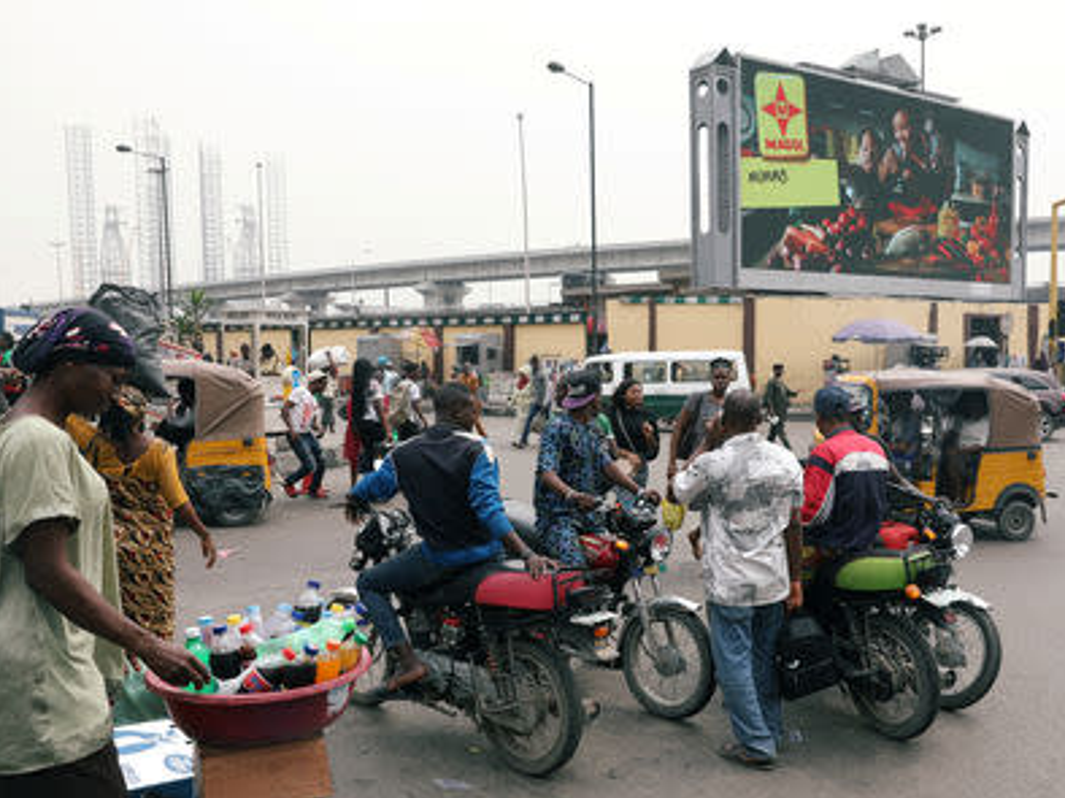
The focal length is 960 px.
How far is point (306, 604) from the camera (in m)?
3.832
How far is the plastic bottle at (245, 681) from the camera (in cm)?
305.3
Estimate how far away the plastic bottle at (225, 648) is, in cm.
316.0
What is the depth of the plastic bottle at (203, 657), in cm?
335.5
